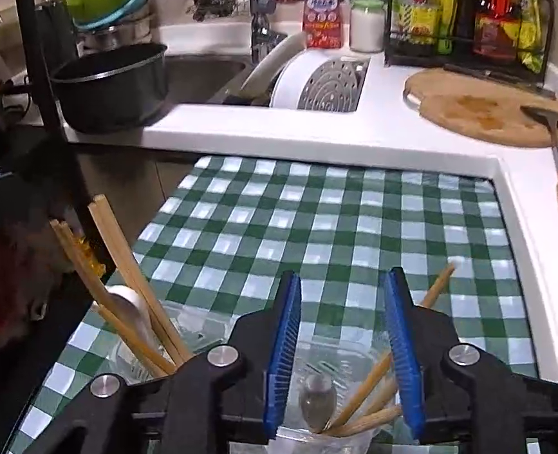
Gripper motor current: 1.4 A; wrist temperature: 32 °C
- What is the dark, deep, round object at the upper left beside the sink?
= It is a black cooking pot.
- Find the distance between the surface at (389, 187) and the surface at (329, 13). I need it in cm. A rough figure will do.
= 59
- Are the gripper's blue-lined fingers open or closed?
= The gripper's fingers are open, with a gap between them.
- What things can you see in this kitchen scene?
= There is a checked tablecloth, clear plastic containers holding chopsticks and a spoon, a pot, a sink, a wooden board, some packages on the counter, and a robot gripper.
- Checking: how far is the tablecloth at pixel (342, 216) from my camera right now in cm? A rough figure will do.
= 52
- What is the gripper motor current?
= The gripper motor current is 1.4 A.
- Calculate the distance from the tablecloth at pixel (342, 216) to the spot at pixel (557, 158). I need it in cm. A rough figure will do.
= 34
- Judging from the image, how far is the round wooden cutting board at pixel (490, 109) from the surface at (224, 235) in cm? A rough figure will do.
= 49
